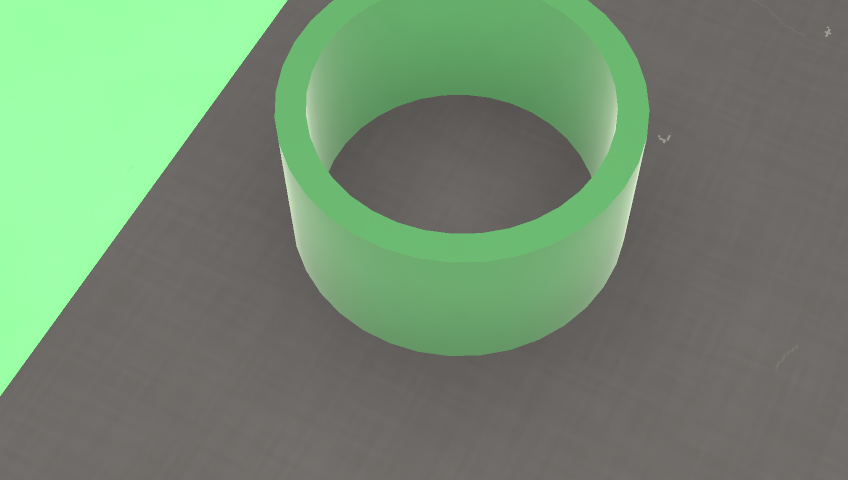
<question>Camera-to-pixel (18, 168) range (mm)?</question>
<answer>388 millimetres</answer>
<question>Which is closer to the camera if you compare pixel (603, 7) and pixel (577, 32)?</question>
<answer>Pixel (577, 32)</answer>
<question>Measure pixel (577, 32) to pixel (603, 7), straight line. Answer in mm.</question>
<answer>67 millimetres</answer>
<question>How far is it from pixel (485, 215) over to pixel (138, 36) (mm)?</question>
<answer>120 millimetres</answer>
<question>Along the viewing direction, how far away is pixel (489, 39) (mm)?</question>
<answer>376 millimetres</answer>
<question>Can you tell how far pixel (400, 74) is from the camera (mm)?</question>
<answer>385 millimetres</answer>
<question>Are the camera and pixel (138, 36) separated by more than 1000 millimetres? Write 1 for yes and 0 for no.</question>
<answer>0</answer>
